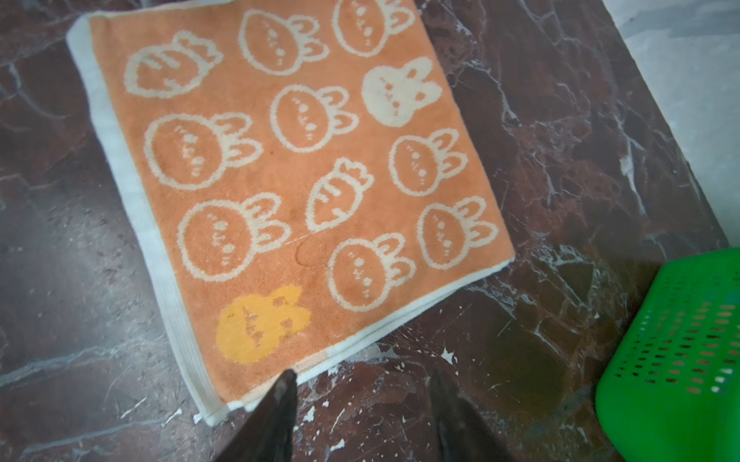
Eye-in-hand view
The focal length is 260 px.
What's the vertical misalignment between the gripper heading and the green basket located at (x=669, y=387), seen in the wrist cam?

down by 8.9 cm

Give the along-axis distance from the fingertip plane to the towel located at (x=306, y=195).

12.4 cm

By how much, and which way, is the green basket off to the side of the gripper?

right by 22.4 cm

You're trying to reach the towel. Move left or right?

left

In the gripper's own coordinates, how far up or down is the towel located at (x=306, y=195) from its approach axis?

up by 2.4 cm

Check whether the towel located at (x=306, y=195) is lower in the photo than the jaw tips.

no

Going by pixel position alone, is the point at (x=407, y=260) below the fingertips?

no

